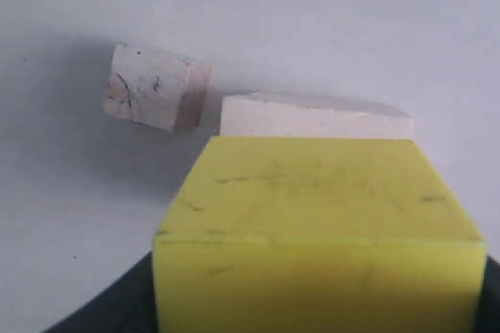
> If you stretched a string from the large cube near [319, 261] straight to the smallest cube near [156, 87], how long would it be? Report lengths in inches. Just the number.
8
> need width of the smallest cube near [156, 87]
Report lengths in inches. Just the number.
2
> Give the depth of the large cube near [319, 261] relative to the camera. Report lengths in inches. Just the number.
3
